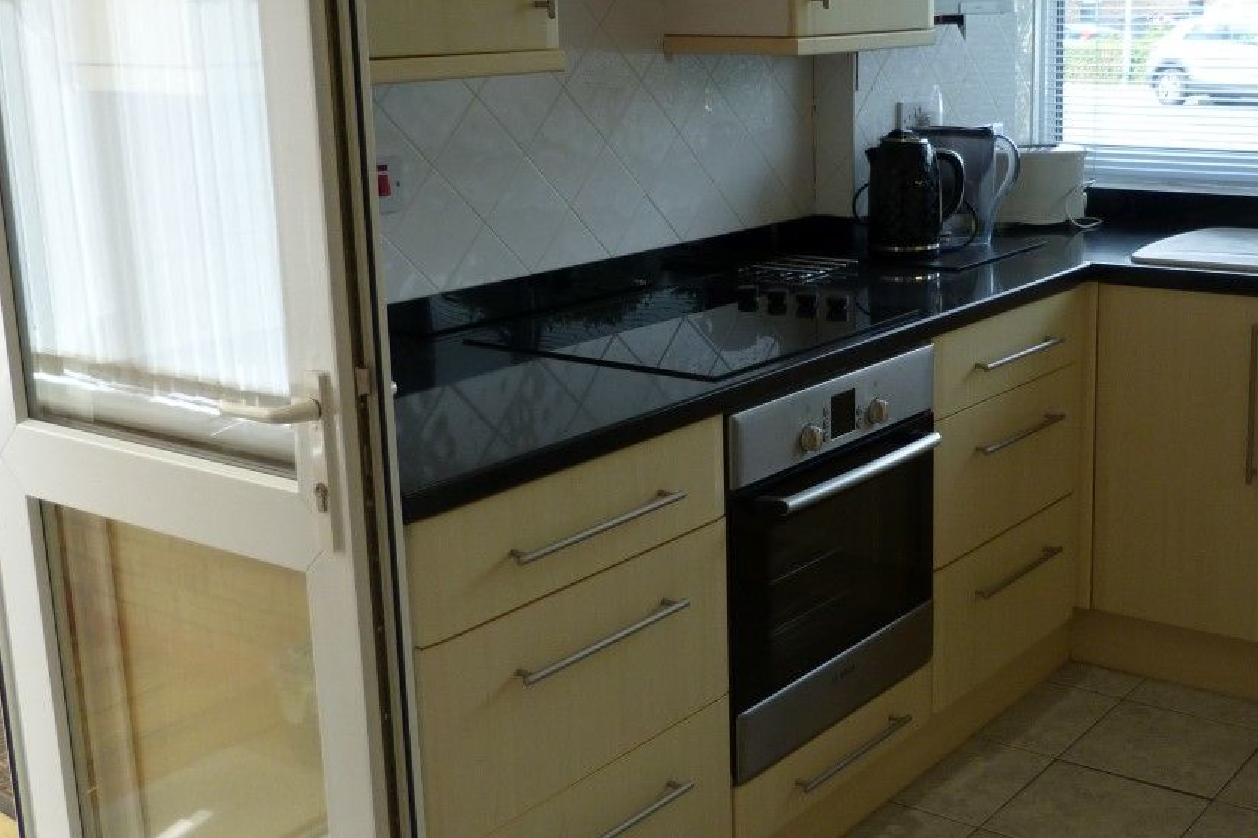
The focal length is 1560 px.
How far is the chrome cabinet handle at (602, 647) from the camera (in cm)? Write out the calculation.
Endpoints: (518, 682), (690, 600)
Actual size ≈ 25.5 cm
Size in pixels = √((690 - 518)² + (682 - 600)²) = 191 px
Distance = focal length × actual size / size in pixels = 1560 × 25.5 / 191 = 208.3 cm
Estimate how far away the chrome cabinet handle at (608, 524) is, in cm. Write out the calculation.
Endpoints: (511, 561), (684, 491)
Actual size ≈ 24.8 cm
Size in pixels = √((684 - 511)² + (561 - 491)²) = 187 px
Distance = focal length × actual size / size in pixels = 1560 × 24.8 / 187 = 206.9 cm
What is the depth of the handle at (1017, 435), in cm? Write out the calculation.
Endpoints: (978, 455), (1063, 413)
Actual size ≈ 18.5 cm
Size in pixels = √((1063 - 978)² + (455 - 413)²) = 95 px
Distance = focal length × actual size / size in pixels = 1560 × 18.5 / 95 = 303.8 cm
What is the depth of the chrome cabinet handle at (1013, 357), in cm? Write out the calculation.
Endpoints: (972, 372), (1064, 338)
Actual size ≈ 19.0 cm
Size in pixels = √((1064 - 972)² + (372 - 338)²) = 98 px
Distance = focal length × actual size / size in pixels = 1560 × 19.0 / 98 = 302.4 cm
